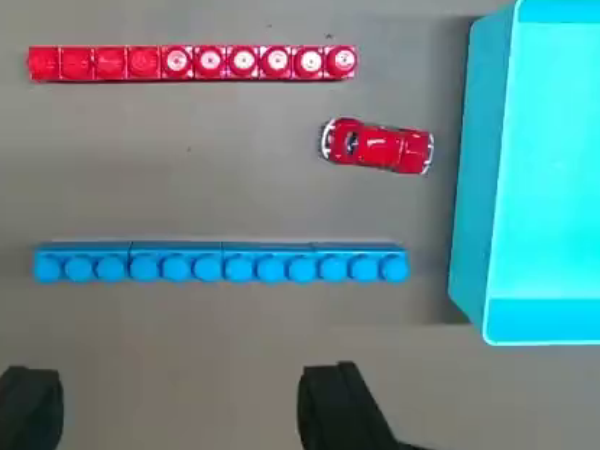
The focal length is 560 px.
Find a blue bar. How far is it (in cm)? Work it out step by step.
Location: (221, 266)
Edges: (33, 261), (409, 261)
Size in the image = 409 − 33 = 376 px
Real size ≈ 37.6 cm
Distance from the camera = focal length × real size ÷ size in the image = 560 × 37.6 ÷ 376 = 56.0 cm
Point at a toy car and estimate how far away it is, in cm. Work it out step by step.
Location: (378, 146)
Edges: (322, 137), (432, 153)
Size in the image = √((432 − 322)² + (153 − 137)²) = 111 px
Real size ≈ 11.1 cm
Distance from the camera = focal length × real size ÷ size in the image = 560 × 11.1 ÷ 111 = 56.0 cm
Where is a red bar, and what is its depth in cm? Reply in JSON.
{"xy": [191, 62], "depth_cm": 52.8}
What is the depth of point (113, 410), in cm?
63.4
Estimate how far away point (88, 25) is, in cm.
56.0
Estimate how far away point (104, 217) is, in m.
0.595
